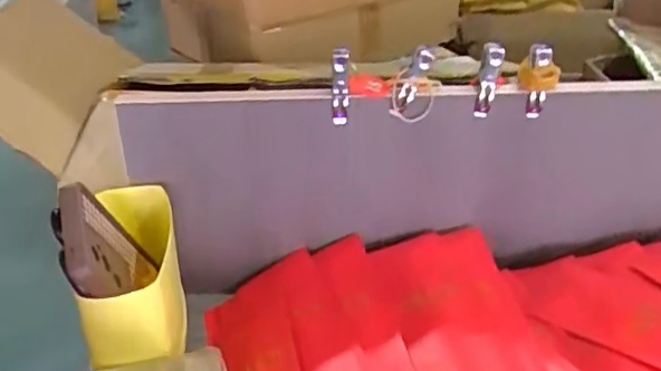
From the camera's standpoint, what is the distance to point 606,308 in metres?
0.524

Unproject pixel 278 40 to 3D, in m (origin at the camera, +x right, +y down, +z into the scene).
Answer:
(-0.084, -0.233, 1.053)

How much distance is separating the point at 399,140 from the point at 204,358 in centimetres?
23.9

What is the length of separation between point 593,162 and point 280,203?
295 millimetres

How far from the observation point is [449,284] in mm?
535

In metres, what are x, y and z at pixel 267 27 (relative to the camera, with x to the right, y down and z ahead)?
(-0.096, -0.240, 0.994)

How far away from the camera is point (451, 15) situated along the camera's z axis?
1159mm

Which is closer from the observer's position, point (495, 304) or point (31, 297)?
point (495, 304)

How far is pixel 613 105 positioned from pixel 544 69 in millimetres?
83

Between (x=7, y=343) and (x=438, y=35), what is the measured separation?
4.417 feet

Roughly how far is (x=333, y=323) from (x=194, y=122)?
21.4 cm

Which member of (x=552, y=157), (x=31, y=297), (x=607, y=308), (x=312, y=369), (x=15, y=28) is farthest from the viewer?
(x=31, y=297)

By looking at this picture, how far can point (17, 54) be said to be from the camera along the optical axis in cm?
93.8

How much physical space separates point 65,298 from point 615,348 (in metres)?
1.531

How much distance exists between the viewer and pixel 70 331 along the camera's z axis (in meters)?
1.637

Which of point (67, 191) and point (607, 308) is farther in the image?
point (607, 308)

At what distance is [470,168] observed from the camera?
22.76 inches

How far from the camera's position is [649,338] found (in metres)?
0.490

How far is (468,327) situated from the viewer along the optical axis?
1.602 ft

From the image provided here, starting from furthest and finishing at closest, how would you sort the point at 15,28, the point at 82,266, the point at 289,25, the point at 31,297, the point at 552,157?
the point at 31,297, the point at 289,25, the point at 15,28, the point at 552,157, the point at 82,266

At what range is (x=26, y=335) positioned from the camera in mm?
1702

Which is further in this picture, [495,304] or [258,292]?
[258,292]

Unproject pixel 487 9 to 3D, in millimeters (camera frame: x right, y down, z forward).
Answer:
(449, -503, 1871)
